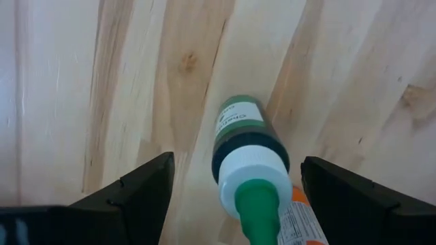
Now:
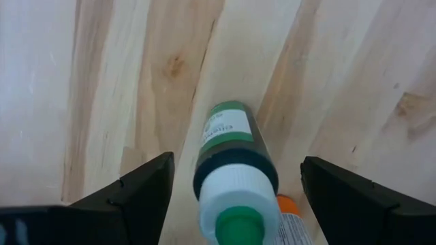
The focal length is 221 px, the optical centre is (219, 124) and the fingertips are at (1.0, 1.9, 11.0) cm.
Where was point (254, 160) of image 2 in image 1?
[265, 141]
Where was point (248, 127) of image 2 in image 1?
[259, 116]
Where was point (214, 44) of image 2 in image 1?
[225, 42]
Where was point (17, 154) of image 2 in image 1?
[42, 149]
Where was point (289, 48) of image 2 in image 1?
[295, 46]
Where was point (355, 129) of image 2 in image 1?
[361, 121]
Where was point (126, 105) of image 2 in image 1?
[143, 100]
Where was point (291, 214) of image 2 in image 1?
[300, 202]
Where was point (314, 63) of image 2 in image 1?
[319, 58]
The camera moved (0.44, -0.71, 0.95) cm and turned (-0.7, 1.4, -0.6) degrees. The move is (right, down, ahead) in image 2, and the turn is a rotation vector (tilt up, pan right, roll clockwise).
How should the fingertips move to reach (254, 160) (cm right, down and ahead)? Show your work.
Same point in image 1: (265, 141)
Lens distortion: small
Corrected for the turn = (265, 141) rotated by (0.7, -1.4, 0.6) degrees = (259, 139)
Shift in y = 139 − 160 = -21 px
Pixels from centre = 139 − 124 = 15 px
Depth = (focal length × move down − pixels from centre × move ahead) ÷ shift = (221 × (-0.71) − 15 × 0.95) ÷ (-21) = (-156.91 − 14.25) ÷ (-21) = -171.16 ÷ (-21) = 8.2 cm
Right of the camera = (x − centre x) × depth ÷ focal length = (254 − 219) × 8.2 ÷ 221 = 1.3 cm
Down from the camera = (y − centre y) × depth ÷ focal length = (160 − 124) × 8.2 ÷ 221 = 1.3 cm
Offset = (right, down, depth) − fingertips = (1.3, 1.3, 8.2) − (1.0, 1.9, 11.0) = (0.3, -0.6, -2.8) cm
Is that point where the fingertips would close? maybe
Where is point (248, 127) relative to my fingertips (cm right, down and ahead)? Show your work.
Same point in image 1: (259, 116)
Lens distortion: small
Corrected for the turn = (259, 116) rotated by (0.7, -1.4, 0.6) degrees = (254, 114)
Shift in y = 114 − 127 = -13 px
Pixels from centre = 114 − 124 = -10 px
Depth = (focal length × move down − pixels from centre × move ahead) ÷ shift = (221 × (-0.71) − (-10) × 0.95) ÷ (-13) = (-156.91 − (-9.5)) ÷ (-13) = -147.41 ÷ (-13) = 11.3 cm
Right of the camera = (x − centre x) × depth ÷ focal length = (248 − 219) × 11.3 ÷ 221 = 1.5 cm
Down from the camera = (y − centre y) × depth ÷ focal length = (127 − 124) × 11.3 ÷ 221 = 0.2 cm
Offset = (right, down, depth) − fingertips = (1.5, 0.2, 11.3) − (1.0, 1.9, 11.0) = (0.5, -1.7, 0.3) cm
Is that point where the fingertips would close? maybe
